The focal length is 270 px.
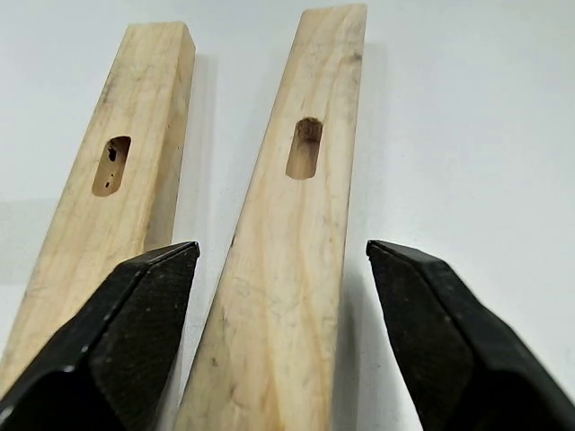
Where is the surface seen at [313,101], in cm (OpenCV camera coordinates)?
(1.3, -5.9, 12.4)

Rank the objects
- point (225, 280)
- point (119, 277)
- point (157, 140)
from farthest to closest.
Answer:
point (157, 140), point (225, 280), point (119, 277)

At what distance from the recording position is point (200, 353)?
0.079 metres

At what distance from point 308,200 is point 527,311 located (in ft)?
0.294

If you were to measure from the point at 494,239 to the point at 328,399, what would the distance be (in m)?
0.092

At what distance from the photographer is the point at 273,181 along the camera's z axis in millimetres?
106

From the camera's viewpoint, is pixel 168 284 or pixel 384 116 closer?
pixel 168 284

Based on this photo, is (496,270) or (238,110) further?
(238,110)

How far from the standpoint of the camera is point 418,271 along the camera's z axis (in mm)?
66

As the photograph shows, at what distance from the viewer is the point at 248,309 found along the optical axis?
0.084m

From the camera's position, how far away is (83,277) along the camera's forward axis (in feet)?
0.312

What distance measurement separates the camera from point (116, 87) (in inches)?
5.56

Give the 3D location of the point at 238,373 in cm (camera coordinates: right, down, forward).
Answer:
(-1.3, 3.9, 7.5)

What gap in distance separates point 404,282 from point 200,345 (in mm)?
60

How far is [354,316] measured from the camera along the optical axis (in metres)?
0.104

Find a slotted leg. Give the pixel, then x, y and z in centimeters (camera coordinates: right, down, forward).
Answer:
(296, 206), at (0.4, -1.0, 10.0)

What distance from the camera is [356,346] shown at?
99 mm

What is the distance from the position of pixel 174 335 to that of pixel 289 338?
3.4 cm
